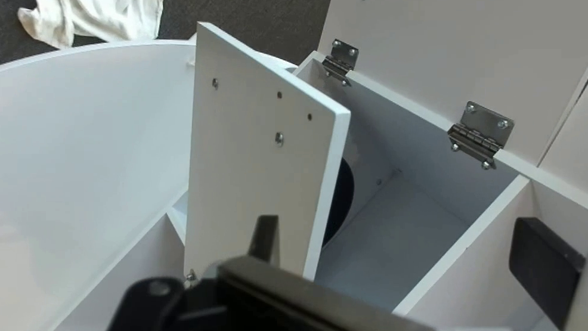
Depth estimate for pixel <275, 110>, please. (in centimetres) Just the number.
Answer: 24.7
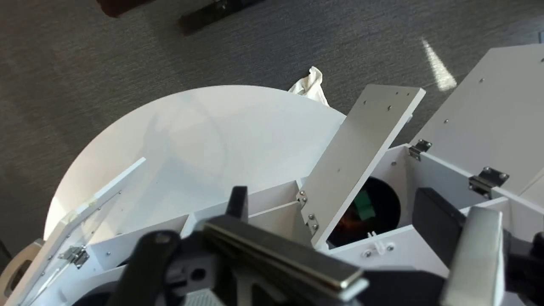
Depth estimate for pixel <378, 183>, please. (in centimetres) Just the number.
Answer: 67.0
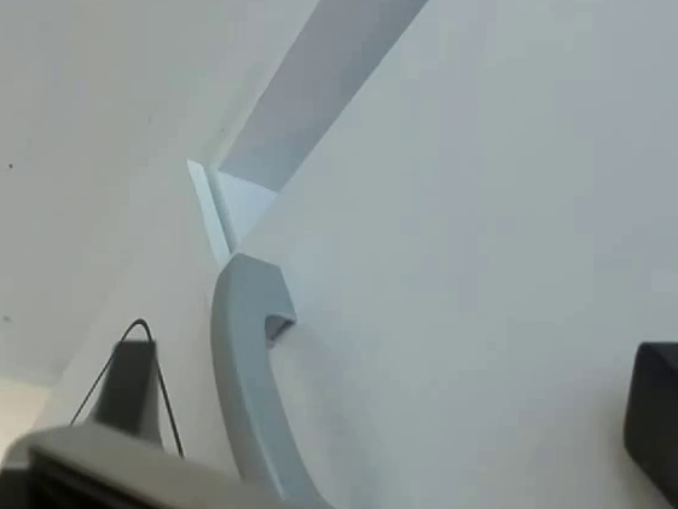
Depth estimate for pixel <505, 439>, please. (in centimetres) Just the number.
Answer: 20.0
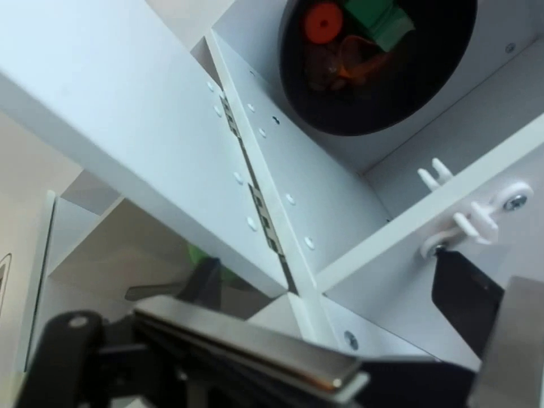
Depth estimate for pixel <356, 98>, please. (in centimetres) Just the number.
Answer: 43.5
